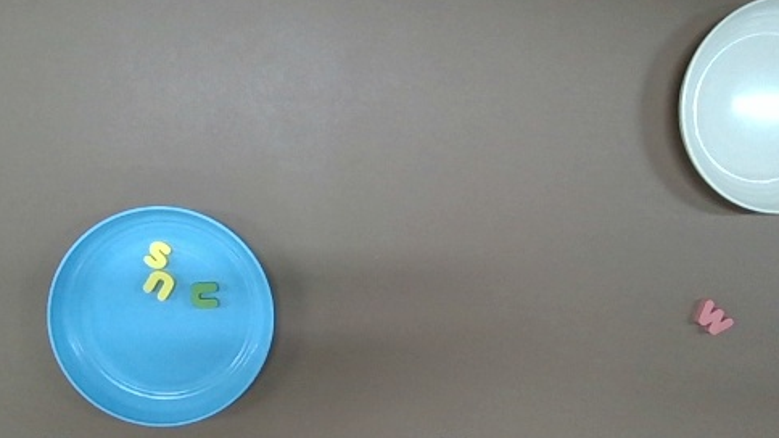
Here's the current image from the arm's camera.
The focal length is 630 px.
Before the grasp: does the blue plate fit within a 100mm grip aperture? no
What's the depth to the blue plate? Roughly is fine. 569mm
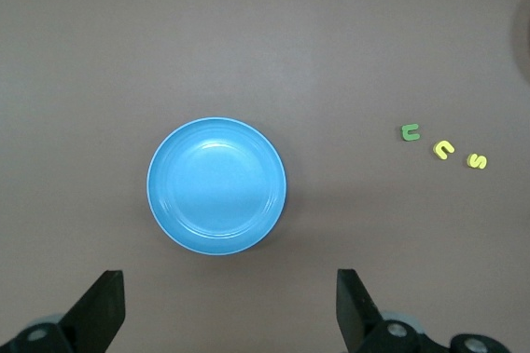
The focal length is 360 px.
What's the depth to the blue plate? Roughly is fine. 530mm
